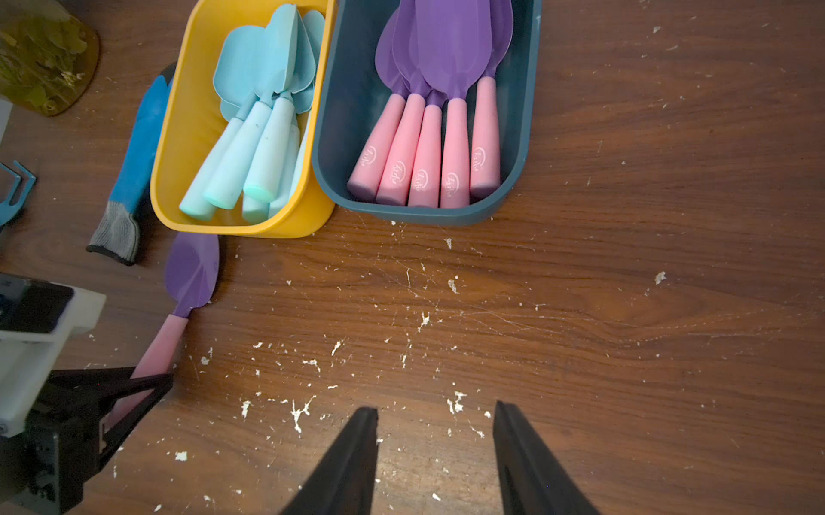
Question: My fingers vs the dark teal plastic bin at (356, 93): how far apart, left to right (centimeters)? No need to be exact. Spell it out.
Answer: left: seven centimetres

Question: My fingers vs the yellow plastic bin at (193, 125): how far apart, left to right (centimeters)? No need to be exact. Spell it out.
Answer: left: twenty-four centimetres

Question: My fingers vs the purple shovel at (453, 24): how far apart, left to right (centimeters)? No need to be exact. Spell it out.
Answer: right: two centimetres

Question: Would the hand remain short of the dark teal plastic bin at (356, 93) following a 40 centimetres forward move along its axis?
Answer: nope

